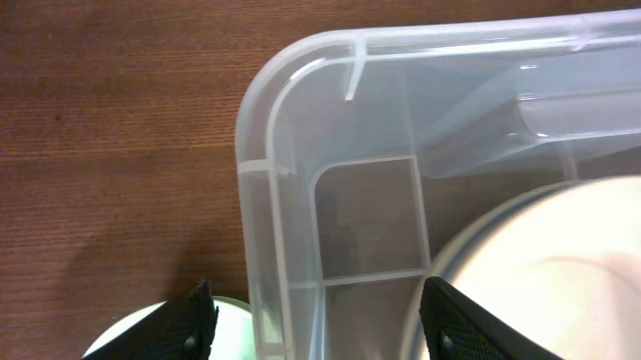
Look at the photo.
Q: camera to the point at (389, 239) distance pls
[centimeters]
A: 21.1 centimeters
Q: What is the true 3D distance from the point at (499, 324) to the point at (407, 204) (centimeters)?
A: 14.9 centimeters
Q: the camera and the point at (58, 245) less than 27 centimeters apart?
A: Yes
